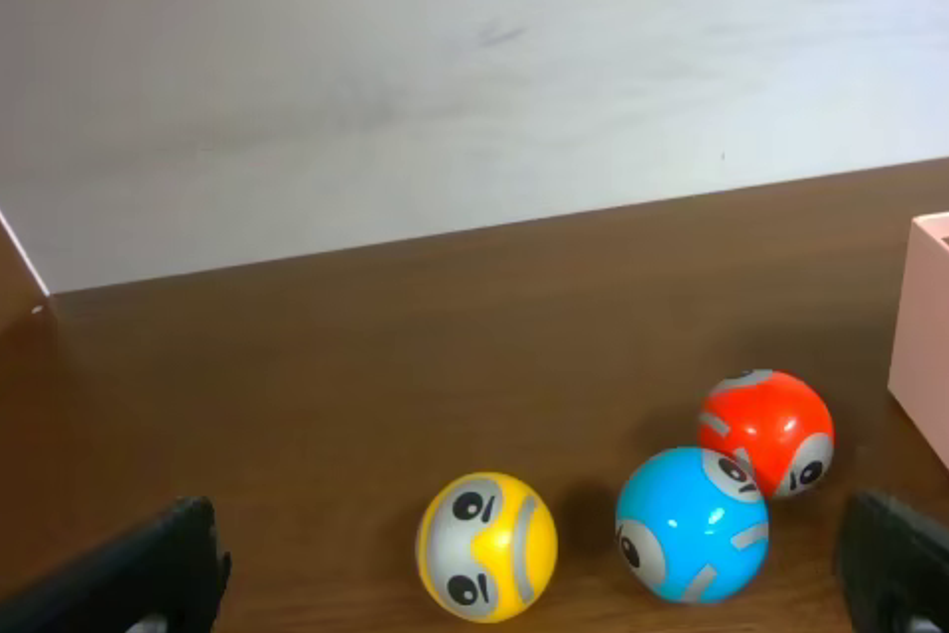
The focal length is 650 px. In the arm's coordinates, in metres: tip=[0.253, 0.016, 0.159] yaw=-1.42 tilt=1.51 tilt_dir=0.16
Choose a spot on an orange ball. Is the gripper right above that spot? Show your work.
Orange ball: at (765, 419)
Spot straight below the gripper: below the picture
Gap right in the picture ≈ 0.080 m
Gap up in the picture ≈ 0.147 m
Picture right, in the arm's axes = (cos(yaw), sin(yaw)) = (cos(-1.42), sin(-1.42)) = (0.150, -0.989)
Picture up, in the arm's axes = (-sin(yaw), cos(yaw)) = (0.989, 0.150)
Move = gap right × picture right + gap up × picture up = 0.080 × (0.150, -0.989) + 0.147 × (0.989, 0.150) = (0.157, -0.057) m
Goal = tip + move = (0.253, 0.016) + (0.157, -0.057) = (0.410, -0.041) m
Length of the move = √(0.157² + (-0.057)²) = 0.167 m
Lined up (within 0.02 m)? 0.167 ≥ 0.02, so no
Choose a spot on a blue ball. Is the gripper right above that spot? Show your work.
Blue ball: at (689, 526)
Spot straight below the gripper: below the picture
Gap right in the picture ≈ 0.038 m
Gap up in the picture ≈ 0.095 m
Picture right, in the arm's axes = (cos(yaw), sin(yaw)) = (cos(-1.42), sin(-1.42)) = (0.150, -0.989)
Picture up, in the arm's axes = (-sin(yaw), cos(yaw)) = (0.989, 0.150)
Move = gap right × picture right + gap up × picture up = 0.038 × (0.150, -0.989) + 0.095 × (0.989, 0.150) = (0.100, -0.023) m
Goal = tip + move = (0.253, 0.016) + (0.100, -0.023) = (0.353, -0.007) m
Length of the move = √(0.100² + (-0.023)²) = 0.103 m
Lined up (within 0.02 m)? 0.103 ≥ 0.02, so no
